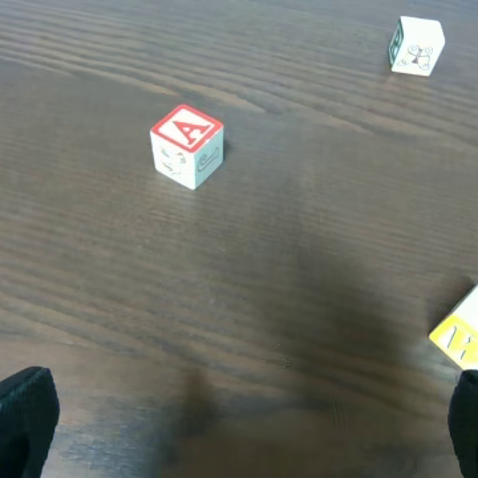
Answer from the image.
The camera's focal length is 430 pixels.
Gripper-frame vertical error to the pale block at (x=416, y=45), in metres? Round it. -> The gripper's vertical error to the pale block at (x=416, y=45), expressed in its own frame, is 0.06 m up.
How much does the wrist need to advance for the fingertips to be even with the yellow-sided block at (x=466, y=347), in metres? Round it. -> Estimated 0.08 m.
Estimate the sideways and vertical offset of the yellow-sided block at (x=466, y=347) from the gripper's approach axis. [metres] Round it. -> It's 0.10 m to the right and 0.06 m down.
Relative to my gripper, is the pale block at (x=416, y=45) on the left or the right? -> Looks like right.
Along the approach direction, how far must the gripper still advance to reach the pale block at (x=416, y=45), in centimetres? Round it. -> About 27 cm, forward only.
